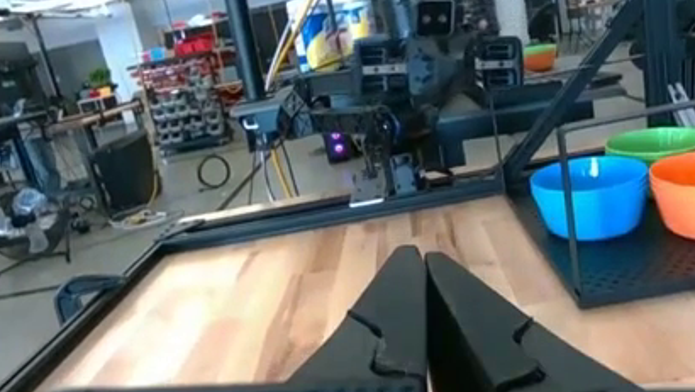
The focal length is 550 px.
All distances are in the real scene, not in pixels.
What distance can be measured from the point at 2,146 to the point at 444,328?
14.148 ft

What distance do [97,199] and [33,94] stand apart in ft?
2.891

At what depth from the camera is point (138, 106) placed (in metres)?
4.493

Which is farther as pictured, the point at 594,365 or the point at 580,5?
the point at 580,5

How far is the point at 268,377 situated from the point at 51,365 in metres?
0.218

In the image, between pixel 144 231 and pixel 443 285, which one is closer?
pixel 443 285

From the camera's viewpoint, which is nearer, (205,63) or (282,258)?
(282,258)

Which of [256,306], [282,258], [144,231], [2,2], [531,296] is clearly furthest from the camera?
[2,2]

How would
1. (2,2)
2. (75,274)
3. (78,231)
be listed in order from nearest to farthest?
(75,274), (78,231), (2,2)

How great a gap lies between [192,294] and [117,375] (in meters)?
0.112

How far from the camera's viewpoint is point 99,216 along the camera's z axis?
3.969 metres

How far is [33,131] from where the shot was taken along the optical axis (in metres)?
3.799

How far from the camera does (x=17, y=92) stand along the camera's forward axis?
3929mm

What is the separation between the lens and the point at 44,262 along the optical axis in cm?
336.9

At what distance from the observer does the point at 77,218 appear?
3.978m

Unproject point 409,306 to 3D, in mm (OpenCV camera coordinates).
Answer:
(9, 16, 79)

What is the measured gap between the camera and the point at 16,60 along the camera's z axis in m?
3.965

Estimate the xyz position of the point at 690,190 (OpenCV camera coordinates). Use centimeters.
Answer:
(27.8, -0.4, 42.7)

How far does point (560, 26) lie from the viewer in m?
3.696

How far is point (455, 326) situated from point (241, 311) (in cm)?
44.5

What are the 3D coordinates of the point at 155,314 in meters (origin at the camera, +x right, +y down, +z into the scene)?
(-0.182, 0.112, 0.535)

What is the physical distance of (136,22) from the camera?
4.466 metres

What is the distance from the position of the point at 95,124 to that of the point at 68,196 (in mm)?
632
